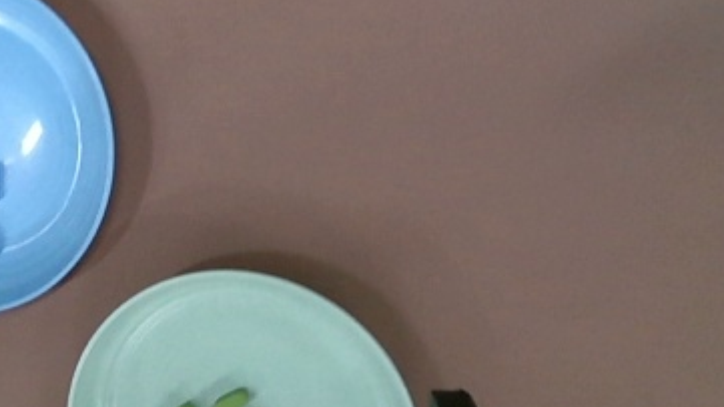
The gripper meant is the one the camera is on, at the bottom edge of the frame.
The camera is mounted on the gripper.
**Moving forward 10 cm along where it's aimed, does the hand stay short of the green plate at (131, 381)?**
yes

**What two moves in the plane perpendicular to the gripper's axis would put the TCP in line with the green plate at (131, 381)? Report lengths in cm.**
You'd move 5.8 cm to the left and 12.6 cm down.

